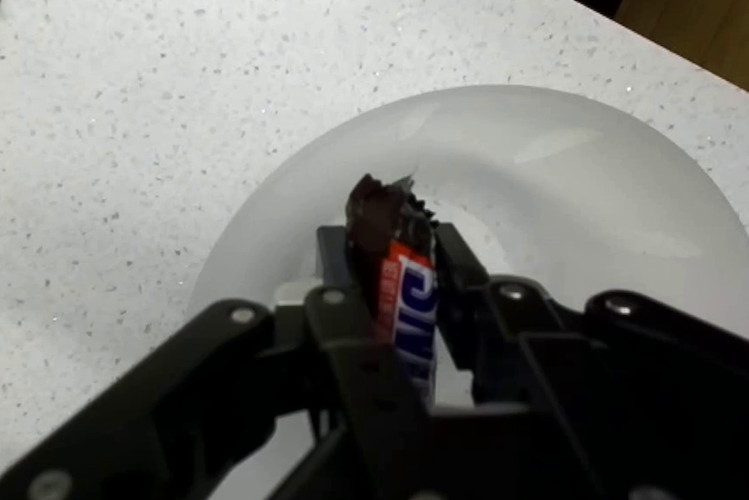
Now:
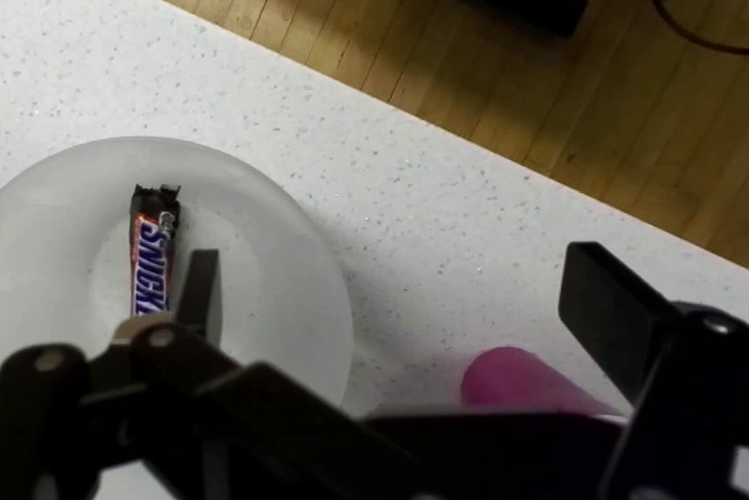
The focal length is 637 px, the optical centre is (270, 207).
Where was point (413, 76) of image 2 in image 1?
hidden
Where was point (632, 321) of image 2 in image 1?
on the gripper
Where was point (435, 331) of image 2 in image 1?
hidden
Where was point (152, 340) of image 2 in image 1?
on the gripper
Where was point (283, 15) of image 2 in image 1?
out of view
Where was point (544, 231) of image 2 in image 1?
out of view
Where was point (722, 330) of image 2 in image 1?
on the gripper
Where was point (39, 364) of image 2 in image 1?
on the gripper
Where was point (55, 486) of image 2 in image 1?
on the gripper
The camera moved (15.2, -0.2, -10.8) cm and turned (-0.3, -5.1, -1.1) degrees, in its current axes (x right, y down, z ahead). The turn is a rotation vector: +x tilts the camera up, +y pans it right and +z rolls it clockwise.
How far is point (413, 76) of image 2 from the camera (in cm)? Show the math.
In image 1: hidden, so can't triangulate
Depth by eye ≈ 130.4 cm
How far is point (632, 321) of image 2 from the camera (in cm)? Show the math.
In image 1: it moves with the camera, so can't triangulate
Depth by eye ≈ 13.1 cm
